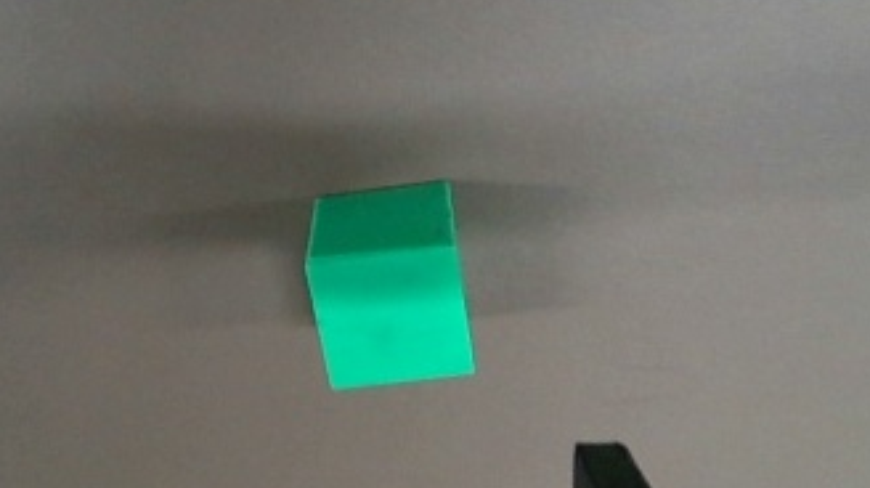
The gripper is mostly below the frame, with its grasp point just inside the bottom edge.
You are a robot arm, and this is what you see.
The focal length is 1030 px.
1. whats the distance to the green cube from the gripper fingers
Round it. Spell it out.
three inches
